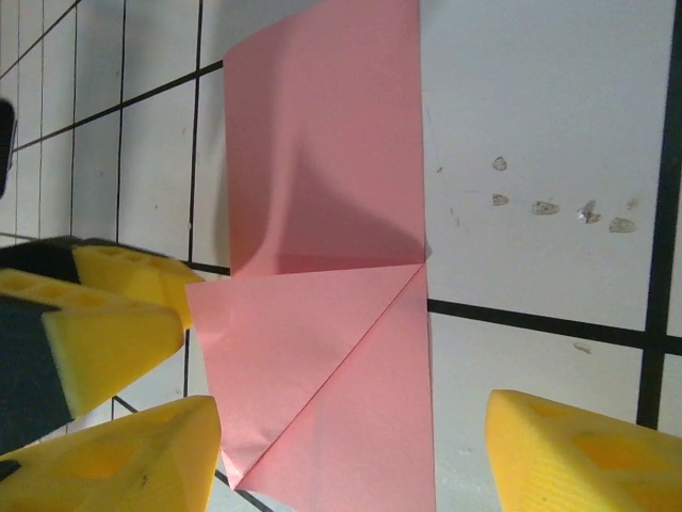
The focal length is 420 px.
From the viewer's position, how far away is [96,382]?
0.13 metres

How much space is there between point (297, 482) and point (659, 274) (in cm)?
14.3

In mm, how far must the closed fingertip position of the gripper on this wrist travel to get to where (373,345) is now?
51

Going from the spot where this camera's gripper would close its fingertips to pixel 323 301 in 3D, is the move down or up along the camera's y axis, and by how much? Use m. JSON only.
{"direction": "up", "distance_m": 0.020}

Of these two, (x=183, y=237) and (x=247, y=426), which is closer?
(x=247, y=426)

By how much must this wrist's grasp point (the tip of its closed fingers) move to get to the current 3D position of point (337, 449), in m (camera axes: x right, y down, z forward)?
(-0.003, 0.035, 0.061)

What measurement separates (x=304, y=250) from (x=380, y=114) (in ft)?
0.19

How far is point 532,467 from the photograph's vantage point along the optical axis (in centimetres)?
7.1

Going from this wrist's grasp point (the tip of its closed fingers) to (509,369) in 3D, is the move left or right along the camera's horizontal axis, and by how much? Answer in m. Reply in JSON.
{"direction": "right", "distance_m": 0.043}

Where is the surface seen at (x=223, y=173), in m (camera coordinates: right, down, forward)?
(-0.056, -0.042, 0.202)

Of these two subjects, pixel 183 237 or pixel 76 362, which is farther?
pixel 183 237

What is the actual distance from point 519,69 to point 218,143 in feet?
0.47

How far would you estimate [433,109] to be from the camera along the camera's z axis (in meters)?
0.13

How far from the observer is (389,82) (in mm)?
138

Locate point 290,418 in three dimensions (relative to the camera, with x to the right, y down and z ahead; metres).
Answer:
(-0.020, 0.062, 0.165)

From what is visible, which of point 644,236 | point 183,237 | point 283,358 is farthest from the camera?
point 183,237

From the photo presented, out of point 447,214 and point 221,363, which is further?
point 221,363

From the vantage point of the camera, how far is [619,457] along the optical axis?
0.07 m

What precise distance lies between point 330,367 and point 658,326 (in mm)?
98

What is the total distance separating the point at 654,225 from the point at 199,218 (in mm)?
189

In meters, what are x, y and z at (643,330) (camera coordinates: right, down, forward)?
(0.068, 0.016, 0.093)

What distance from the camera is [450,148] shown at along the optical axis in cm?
12.4

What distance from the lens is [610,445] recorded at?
0.07 metres

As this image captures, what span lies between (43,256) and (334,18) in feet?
0.51

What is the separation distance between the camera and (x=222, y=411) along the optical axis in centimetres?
18.0

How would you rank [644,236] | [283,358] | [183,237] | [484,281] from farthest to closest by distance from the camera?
[183,237] → [283,358] → [484,281] → [644,236]

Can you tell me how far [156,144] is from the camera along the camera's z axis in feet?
0.81
